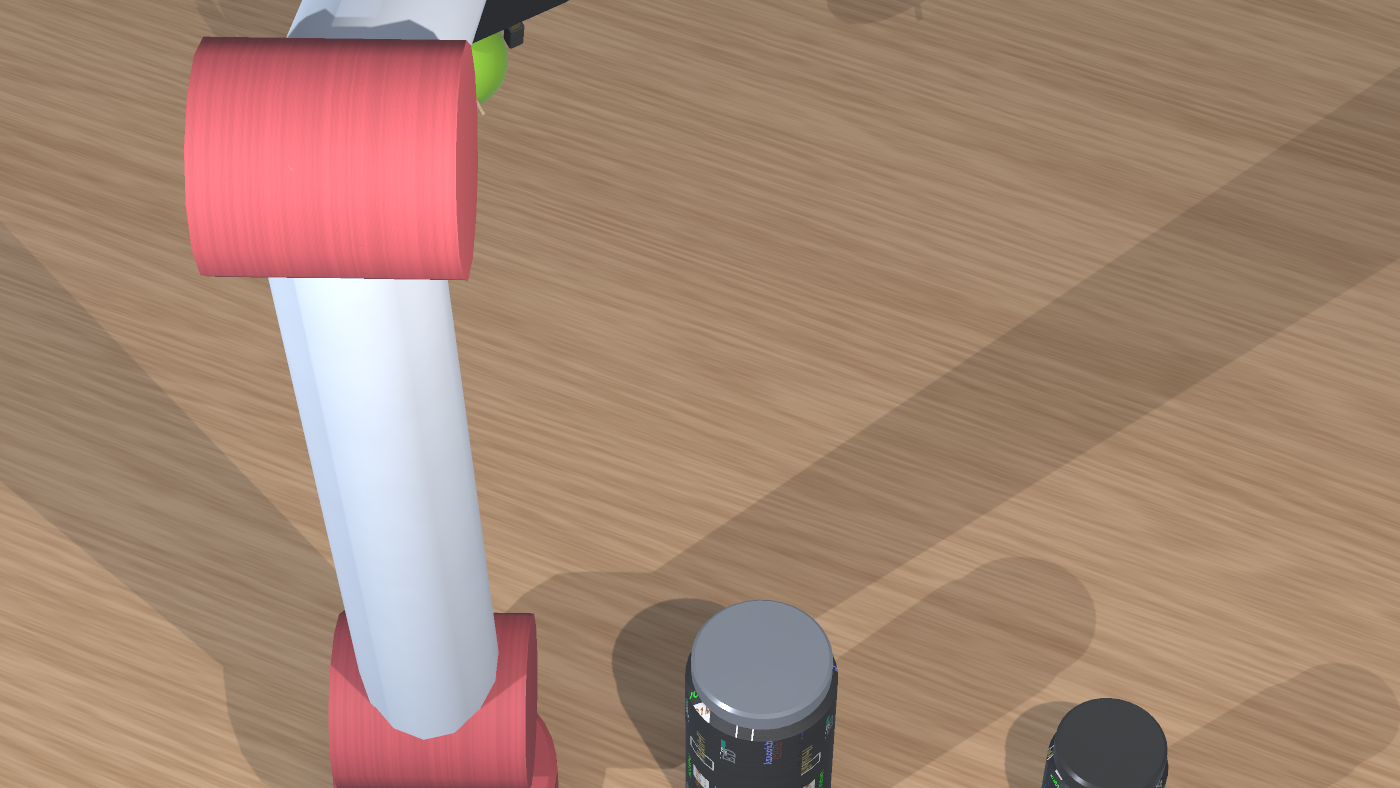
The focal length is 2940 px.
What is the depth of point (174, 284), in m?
2.011
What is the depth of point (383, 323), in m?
1.270
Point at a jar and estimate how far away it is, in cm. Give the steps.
Position in the image: (760, 700)
Endpoints: (685, 694), (836, 694)
Size in pixels = 836 - 685 = 151 px
True size ≈ 8.5 cm
Distance = focal length × true size / size in pixels = 2940 × 8.5 / 151 = 165.5 cm
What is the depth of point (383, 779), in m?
1.652
